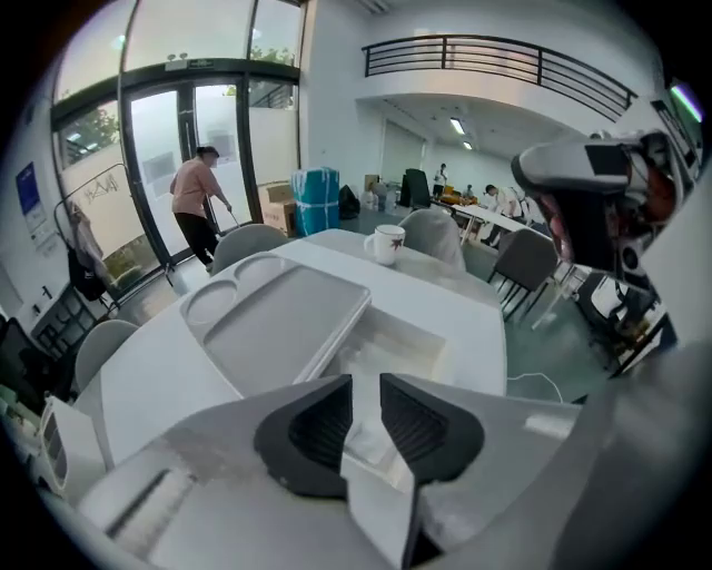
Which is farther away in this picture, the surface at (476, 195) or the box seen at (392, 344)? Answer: surface at (476, 195)
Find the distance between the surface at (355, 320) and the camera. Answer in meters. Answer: 0.206
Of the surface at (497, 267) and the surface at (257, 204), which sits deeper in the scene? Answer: surface at (257, 204)
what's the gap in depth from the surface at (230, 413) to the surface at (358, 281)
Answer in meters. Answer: 0.332
